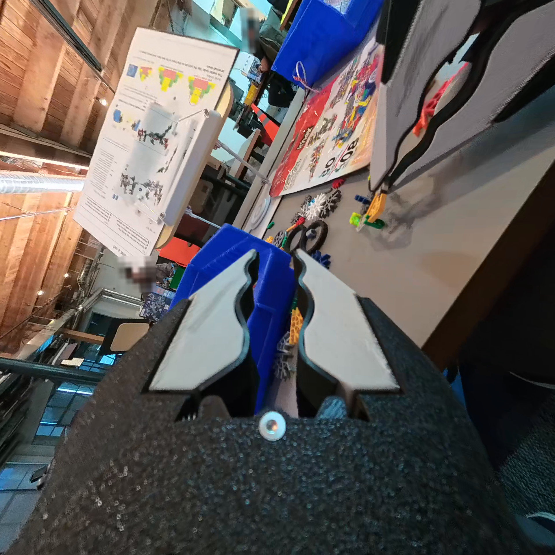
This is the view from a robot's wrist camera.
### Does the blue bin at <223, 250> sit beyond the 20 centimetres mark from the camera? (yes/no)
Yes

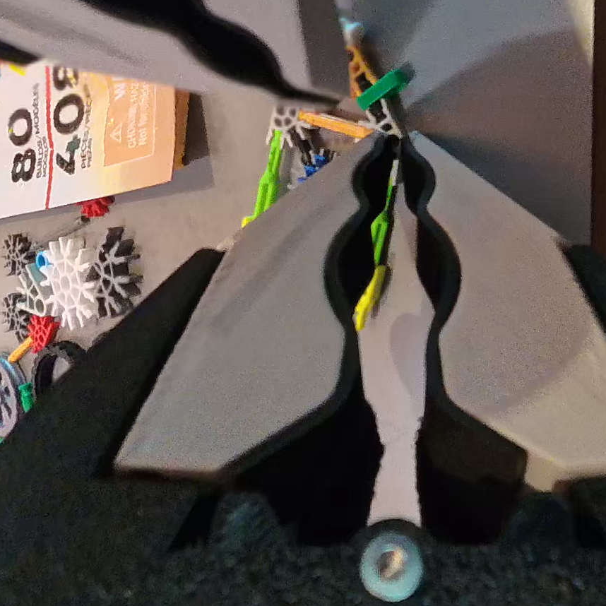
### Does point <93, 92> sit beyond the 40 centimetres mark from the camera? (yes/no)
No

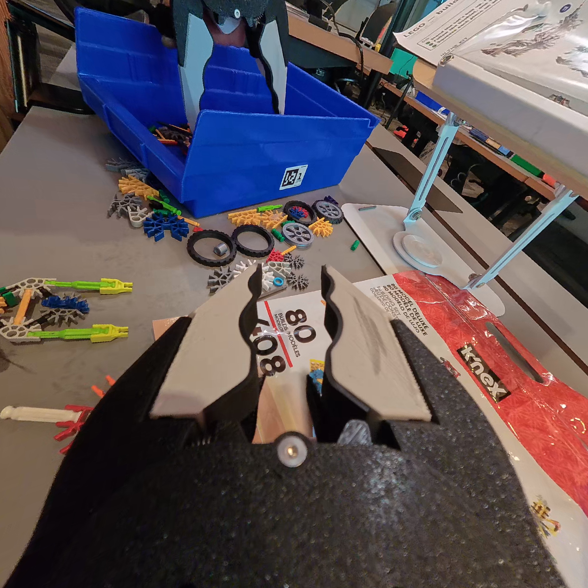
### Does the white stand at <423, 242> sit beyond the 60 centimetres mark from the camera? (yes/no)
No

